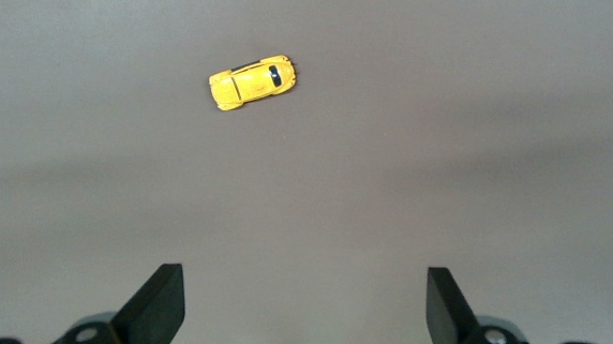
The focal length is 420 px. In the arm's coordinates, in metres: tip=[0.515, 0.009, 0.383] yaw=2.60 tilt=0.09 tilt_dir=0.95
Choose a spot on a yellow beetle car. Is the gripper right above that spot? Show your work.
Yellow beetle car: pixel (252, 85)
Going straight down, the gripper lands at: (326, 111)
Gap right in the picture ~ -0.088 m
Gap up in the picture ~ 0.039 m
Picture right, in the arm's axes = (cos(yaw), sin(yaw)) = (cos(2.60), sin(2.60)) = (-0.857, 0.516)
Picture up, in the arm's axes = (-sin(yaw), cos(yaw)) = (-0.516, -0.857)
Move = gap right * picture right + gap up * picture up = -0.088 * (-0.857, 0.516) + 0.039 * (-0.516, -0.857) = (0.055, -0.079) m
New position = tip + move = (0.515, 0.009) + (0.055, -0.079) = (0.570, -0.070) m
Distance to move = sqrt(0.055**2 + (-0.079)**2) = 0.096 m
Lined up (within 0.02 m)? 0.096 >= 0.02, so no
